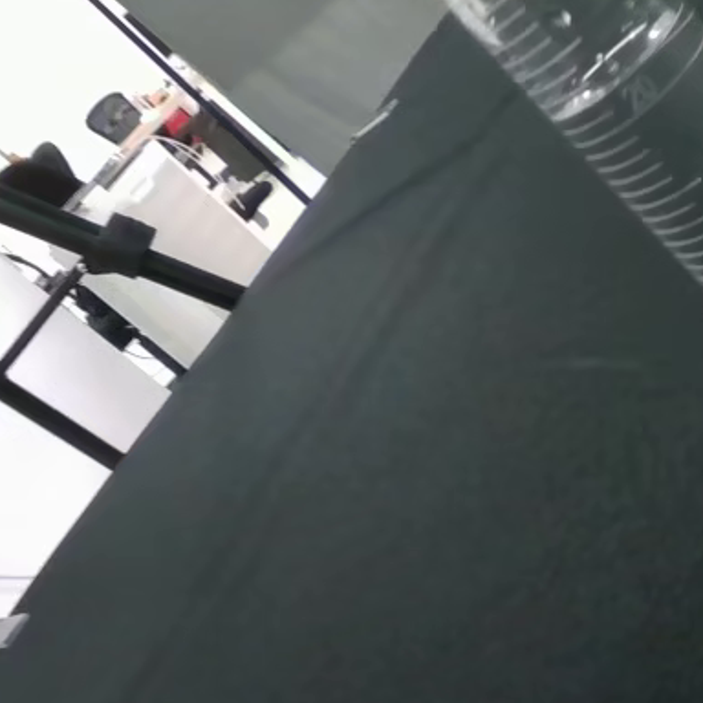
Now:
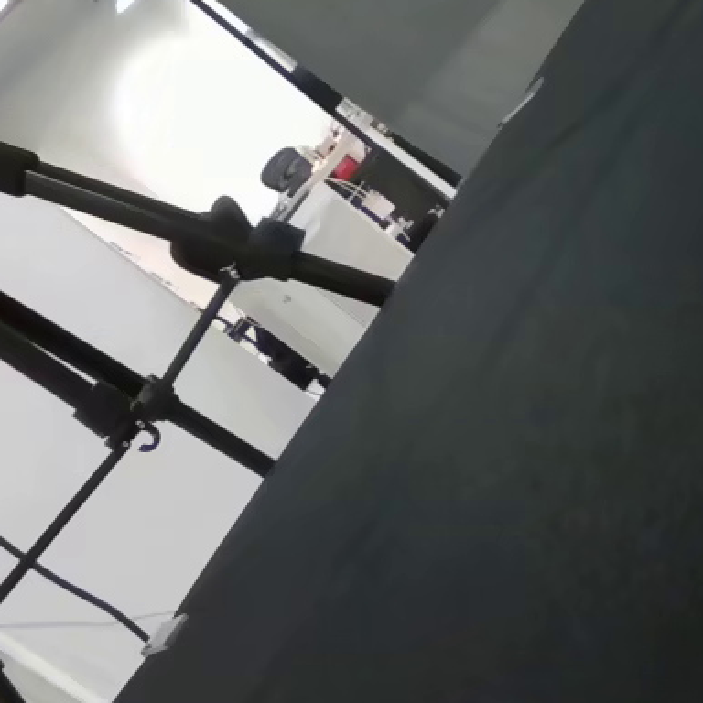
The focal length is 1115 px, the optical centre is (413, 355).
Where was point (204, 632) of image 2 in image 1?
[47, 634]
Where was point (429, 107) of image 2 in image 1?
[271, 78]
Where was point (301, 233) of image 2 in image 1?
[151, 229]
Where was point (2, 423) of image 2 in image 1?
out of view
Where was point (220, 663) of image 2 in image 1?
[73, 671]
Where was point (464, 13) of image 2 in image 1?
out of view
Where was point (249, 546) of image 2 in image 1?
[96, 550]
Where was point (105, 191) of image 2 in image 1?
out of view
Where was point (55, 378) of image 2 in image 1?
out of view
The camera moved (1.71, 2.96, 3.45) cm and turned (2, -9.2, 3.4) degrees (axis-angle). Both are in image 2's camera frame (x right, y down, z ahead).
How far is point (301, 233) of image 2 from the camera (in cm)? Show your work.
Same point in image 1: (151, 229)
Lens distortion: small
Without the rotation = (151, 229) rotated by (-2, 9.2, -3.4) degrees = (329, 281)
Shift in y = 281 - 233 = 48 px
Pixels from centre = 281 - 355 = -74 px
Depth = (focal length × move down - pixels from centre × move ahead) / shift = (1115 × 2.96 - (-74) × 3.45) / 48 = (3300.4 - (-255.3)) / 48 = 3555.7 / 48 = 74.1 cm
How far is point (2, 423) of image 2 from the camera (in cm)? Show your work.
Same point in image 1: out of view, so can't triangulate
Estimated depth ≈ 203.8 cm
